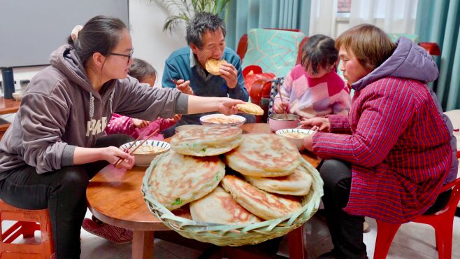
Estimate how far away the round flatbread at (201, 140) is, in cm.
92.1
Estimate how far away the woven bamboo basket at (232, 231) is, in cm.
78.0
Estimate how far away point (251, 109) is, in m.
1.726
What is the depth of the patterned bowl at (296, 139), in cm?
160.4
